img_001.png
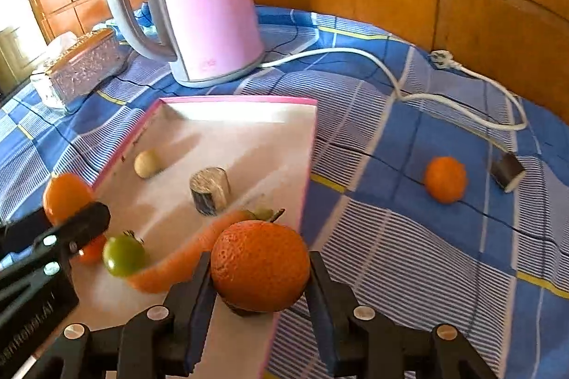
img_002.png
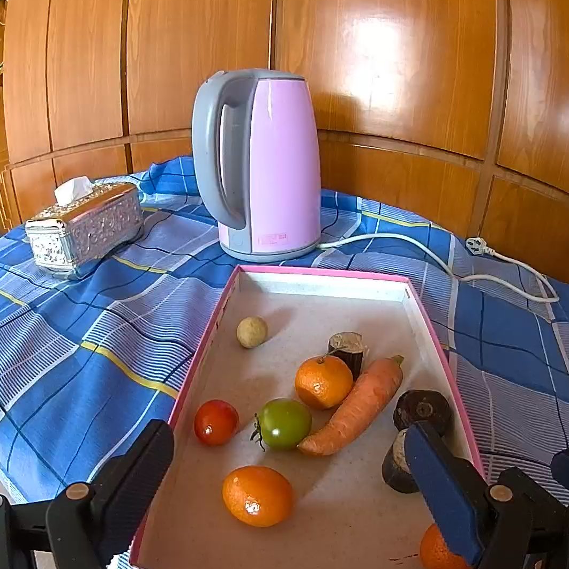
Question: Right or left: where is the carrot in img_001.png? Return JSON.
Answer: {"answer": "left"}

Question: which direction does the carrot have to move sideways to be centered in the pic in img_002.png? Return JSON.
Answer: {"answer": "left"}

